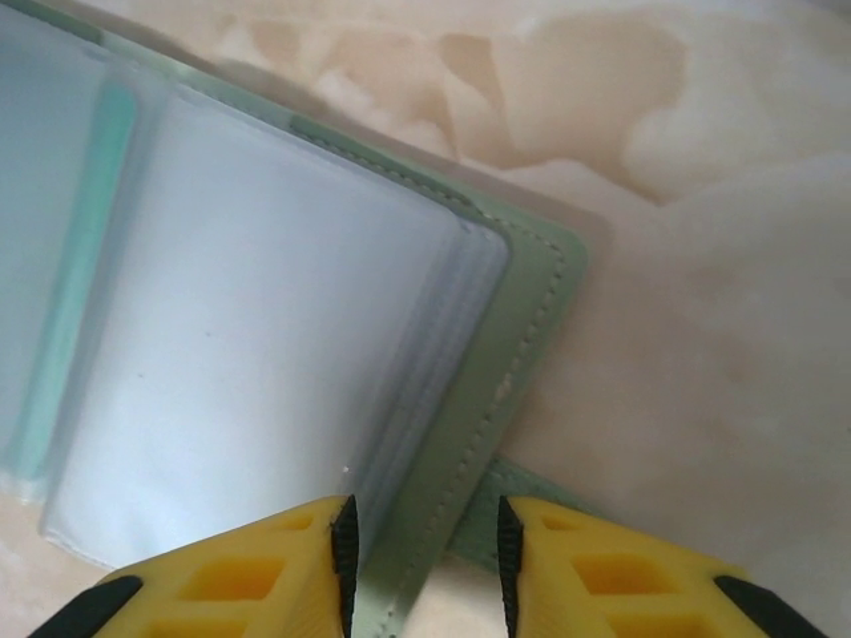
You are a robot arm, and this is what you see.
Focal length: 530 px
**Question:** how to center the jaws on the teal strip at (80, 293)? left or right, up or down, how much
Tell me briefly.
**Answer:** Roughly 71 mm to the left and 32 mm up.

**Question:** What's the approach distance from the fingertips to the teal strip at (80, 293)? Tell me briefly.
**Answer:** About 29 mm along the axis.

